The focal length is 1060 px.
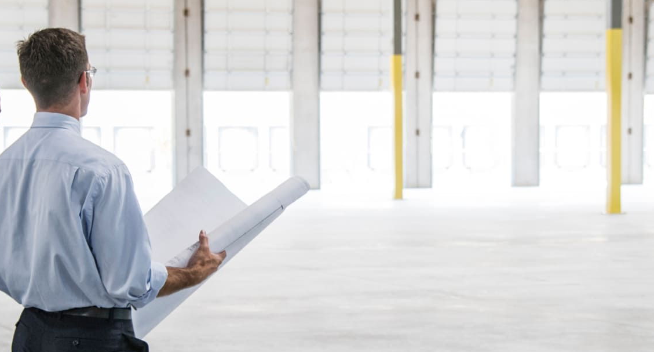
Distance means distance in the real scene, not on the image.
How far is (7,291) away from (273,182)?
97.5ft

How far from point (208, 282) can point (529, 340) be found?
4.35 meters

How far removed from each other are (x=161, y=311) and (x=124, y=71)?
26.9 metres

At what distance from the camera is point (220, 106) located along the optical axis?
104 ft

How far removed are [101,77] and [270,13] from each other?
5093 mm

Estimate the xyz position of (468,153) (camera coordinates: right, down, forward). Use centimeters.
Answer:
(469, -75, 3517)

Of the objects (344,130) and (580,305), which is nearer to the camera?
(580,305)

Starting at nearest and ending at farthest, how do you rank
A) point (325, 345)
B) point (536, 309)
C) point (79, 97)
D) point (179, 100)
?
1. point (79, 97)
2. point (325, 345)
3. point (536, 309)
4. point (179, 100)

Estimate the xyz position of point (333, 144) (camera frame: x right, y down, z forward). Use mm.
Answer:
(199, -993, 33144)

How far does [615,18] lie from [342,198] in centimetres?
895

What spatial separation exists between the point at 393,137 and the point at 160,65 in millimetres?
7865

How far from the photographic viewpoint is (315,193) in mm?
29044

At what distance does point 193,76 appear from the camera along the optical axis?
29939mm

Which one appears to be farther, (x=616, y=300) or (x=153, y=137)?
(x=153, y=137)

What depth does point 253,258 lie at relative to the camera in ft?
43.8

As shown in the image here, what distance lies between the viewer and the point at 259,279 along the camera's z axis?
1128 cm

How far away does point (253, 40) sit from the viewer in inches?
1191

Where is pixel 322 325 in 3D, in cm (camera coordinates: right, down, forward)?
(-4, 117, 838)

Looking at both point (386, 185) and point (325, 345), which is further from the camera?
point (386, 185)

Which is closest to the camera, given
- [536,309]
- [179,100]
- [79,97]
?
[79,97]

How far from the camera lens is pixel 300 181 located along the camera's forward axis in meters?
3.25

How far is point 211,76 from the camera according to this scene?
1183 inches

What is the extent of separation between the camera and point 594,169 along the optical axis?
116ft
